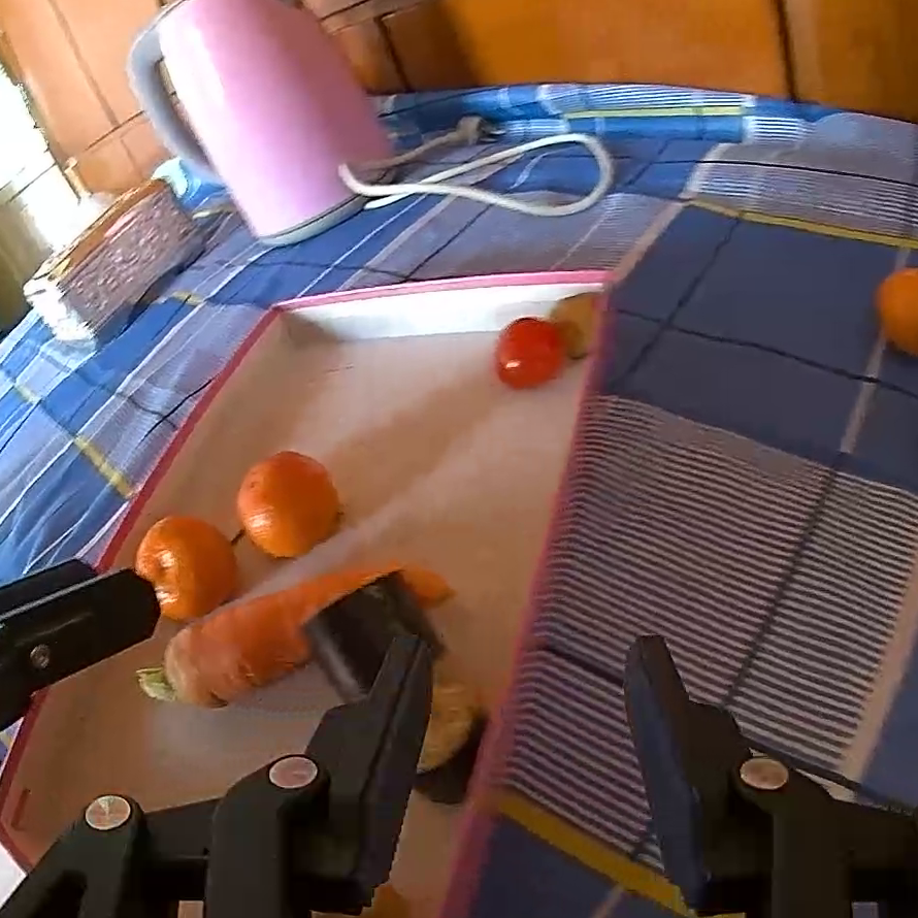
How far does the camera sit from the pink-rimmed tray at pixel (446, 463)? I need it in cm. 25.4 centimeters
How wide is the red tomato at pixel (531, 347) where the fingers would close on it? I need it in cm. 2.8 centimeters
